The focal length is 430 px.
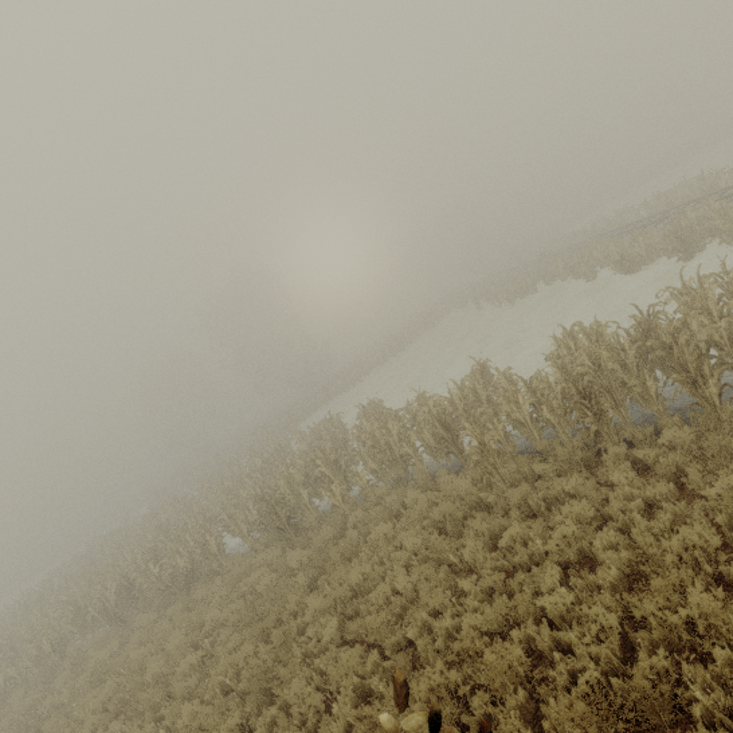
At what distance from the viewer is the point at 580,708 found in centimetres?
400

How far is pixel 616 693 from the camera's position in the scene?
14.4 feet

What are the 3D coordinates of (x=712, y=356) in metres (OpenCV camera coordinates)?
(6.67, -0.19, 7.99)

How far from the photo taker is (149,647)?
12.4 metres

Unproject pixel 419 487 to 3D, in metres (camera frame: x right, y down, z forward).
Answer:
(1.54, 3.52, 12.26)

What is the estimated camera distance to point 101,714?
10735mm

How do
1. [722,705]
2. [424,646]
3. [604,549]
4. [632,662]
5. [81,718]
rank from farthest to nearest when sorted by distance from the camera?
1. [81,718]
2. [424,646]
3. [604,549]
4. [632,662]
5. [722,705]

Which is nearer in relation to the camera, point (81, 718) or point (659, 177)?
point (81, 718)

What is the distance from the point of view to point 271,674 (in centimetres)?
806

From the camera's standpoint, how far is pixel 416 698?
5.21 metres

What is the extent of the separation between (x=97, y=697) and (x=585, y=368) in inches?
606

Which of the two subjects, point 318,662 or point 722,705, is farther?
point 318,662

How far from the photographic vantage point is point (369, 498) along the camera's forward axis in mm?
12841

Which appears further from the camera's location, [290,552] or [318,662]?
[290,552]

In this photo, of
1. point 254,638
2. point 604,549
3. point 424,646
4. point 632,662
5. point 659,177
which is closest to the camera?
point 632,662

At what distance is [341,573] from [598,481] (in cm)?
593

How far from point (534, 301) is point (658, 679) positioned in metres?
27.6

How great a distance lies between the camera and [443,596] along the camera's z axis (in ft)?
22.8

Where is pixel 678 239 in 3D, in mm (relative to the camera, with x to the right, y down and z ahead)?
(12094, -4894, 16212)

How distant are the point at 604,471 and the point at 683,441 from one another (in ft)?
4.34
